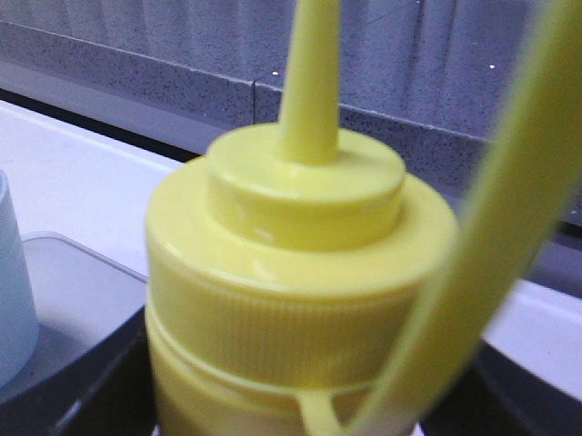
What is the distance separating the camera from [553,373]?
0.257 meters

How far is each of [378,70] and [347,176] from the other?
0.336m

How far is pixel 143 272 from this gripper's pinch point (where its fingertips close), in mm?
216

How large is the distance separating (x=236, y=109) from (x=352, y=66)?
110 millimetres

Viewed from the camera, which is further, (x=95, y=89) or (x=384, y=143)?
(x=95, y=89)

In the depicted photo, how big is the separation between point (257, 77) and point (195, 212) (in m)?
0.292

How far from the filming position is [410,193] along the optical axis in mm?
88

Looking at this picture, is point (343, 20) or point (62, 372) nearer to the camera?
point (62, 372)

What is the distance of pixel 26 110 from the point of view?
504mm

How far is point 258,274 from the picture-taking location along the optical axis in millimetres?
66

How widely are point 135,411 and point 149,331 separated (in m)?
0.019

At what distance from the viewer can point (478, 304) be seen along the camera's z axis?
67mm

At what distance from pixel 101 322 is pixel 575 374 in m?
0.262

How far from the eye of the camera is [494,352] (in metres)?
0.080

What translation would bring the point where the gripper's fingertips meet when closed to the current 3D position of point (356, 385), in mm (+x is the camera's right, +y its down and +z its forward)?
(8, -4, -45)

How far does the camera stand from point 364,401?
7.4 centimetres

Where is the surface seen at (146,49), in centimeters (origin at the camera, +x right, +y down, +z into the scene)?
(-12.5, -13.9, 39.7)

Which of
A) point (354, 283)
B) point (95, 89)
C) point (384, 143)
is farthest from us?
point (95, 89)

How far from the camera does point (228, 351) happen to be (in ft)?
0.227

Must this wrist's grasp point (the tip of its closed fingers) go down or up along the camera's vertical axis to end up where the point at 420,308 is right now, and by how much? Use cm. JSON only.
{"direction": "up", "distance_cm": 1.6}

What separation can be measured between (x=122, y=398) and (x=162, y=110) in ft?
1.176

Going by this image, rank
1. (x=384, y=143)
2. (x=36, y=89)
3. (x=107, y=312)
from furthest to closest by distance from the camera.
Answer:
(x=36, y=89), (x=384, y=143), (x=107, y=312)

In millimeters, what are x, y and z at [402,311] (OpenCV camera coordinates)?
(17, 16, 68)

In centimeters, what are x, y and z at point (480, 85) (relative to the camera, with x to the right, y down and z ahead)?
(15.6, -9.9, 36.5)

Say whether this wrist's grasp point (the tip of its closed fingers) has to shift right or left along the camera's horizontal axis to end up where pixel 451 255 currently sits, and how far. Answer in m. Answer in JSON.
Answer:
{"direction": "right", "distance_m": 0.022}

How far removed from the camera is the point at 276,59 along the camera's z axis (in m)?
0.394

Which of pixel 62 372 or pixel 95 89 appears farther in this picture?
pixel 95 89
